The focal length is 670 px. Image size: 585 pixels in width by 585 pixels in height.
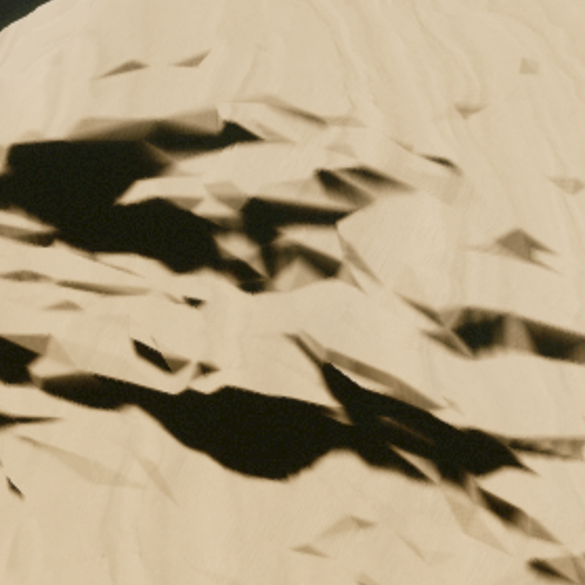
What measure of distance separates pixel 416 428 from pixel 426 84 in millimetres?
6695

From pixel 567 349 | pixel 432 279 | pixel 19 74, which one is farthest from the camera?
pixel 19 74

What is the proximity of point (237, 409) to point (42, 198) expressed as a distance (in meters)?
6.40

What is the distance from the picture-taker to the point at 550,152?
14.7 m

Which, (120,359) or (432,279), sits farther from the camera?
(120,359)

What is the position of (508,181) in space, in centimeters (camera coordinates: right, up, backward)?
(401, 225, -1385)

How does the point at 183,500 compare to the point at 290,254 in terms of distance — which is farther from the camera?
the point at 183,500

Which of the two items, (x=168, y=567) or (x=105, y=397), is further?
(x=105, y=397)

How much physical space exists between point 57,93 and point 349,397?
8.70 metres

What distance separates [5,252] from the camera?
592 inches

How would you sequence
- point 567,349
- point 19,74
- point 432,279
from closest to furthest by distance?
point 432,279, point 567,349, point 19,74

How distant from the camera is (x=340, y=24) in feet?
46.0

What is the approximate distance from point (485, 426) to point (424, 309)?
2.17m

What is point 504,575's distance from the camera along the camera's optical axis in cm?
1351

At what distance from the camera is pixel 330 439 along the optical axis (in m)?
14.1

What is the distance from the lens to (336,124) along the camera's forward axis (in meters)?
12.8

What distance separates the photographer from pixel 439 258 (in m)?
13.0

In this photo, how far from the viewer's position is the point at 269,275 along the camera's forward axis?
1400 centimetres

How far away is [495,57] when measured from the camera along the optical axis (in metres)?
15.1

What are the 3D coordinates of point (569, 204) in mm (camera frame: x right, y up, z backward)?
(5287, 1878, -14535)

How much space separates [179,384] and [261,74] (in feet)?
21.5

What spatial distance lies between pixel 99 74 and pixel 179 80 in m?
1.82

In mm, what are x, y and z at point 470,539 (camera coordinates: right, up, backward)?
(3021, -4335, -13858)
